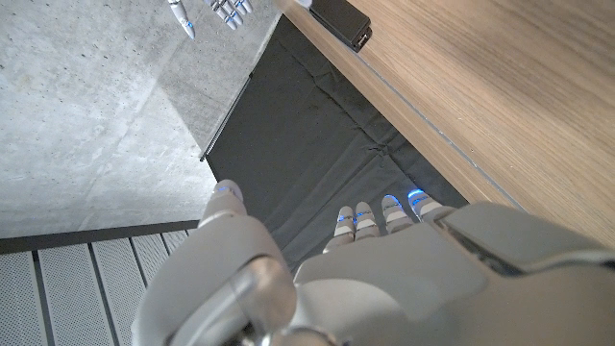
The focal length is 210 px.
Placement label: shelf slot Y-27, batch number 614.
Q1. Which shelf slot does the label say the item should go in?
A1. Slot Y-27

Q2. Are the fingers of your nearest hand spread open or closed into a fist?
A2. The hand is open, with its thumb held apart from the other fingers.

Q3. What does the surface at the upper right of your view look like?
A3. It is a light brown surface with a wood grain.

Q4. If I drew a straight line from the spot at [342, 19] to the point at [503, 33], how long would it be? Report lengths in cm. Roughly is fine.
A4. 23 cm

Q5. Which of the two, the point at [503, 33] or the point at [142, 57], is further from the camera?
A5. the point at [142, 57]

Q6. Distance of the spot at [342, 19] from the lens? Report lengths in cm. Roughly is fine.
A6. 32 cm

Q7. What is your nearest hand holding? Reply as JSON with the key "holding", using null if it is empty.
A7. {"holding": null}

Q8. Estimate the distance between the camera and the point at [518, 45]. Report lengths in cm. Roughly is fine.
A8. 15 cm

